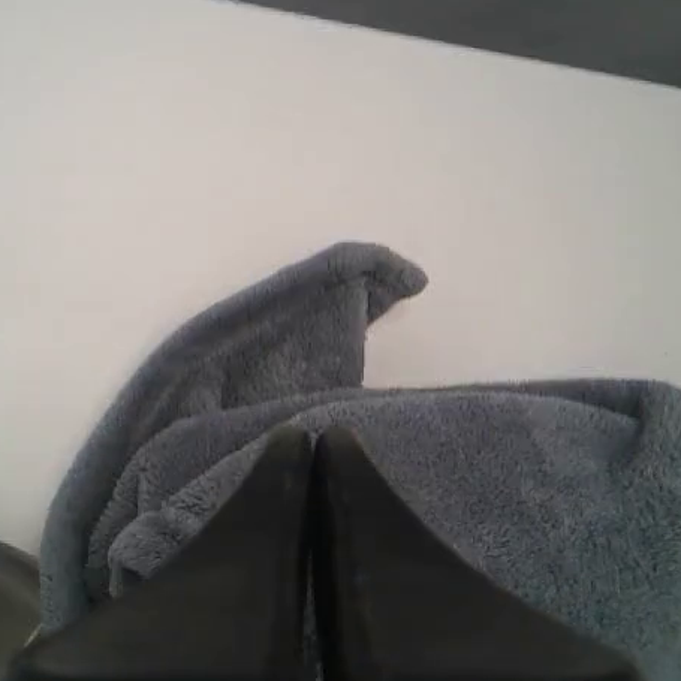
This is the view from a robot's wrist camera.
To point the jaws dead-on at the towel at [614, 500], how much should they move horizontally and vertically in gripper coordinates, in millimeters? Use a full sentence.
The alignment correction needed for the towel at [614, 500] in gripper coordinates is 103 millimeters to the right and 71 millimeters down.
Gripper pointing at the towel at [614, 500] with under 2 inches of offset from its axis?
no
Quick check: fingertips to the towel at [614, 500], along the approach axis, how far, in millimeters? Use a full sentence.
The along-axis distance from the fingertips to the towel at [614, 500] works out to 107 millimeters.
